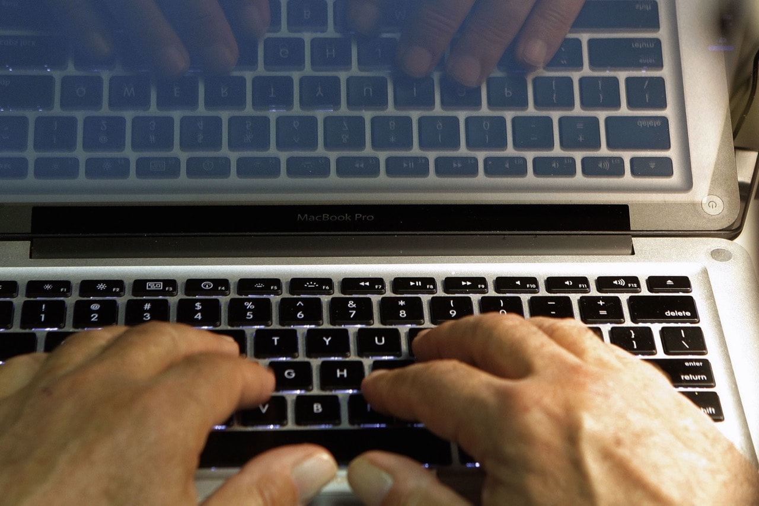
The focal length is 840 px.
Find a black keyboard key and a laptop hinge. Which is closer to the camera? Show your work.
Black keyboard key: at (327, 438), depth ≈ 28.9 cm
Laptop hinge: at (317, 247), depth ≈ 33.3 cm
Comparison: 28.9 < 33.3
Closer: black keyboard key
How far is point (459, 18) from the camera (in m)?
0.328
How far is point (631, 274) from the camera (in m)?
0.329
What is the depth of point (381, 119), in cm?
33.3
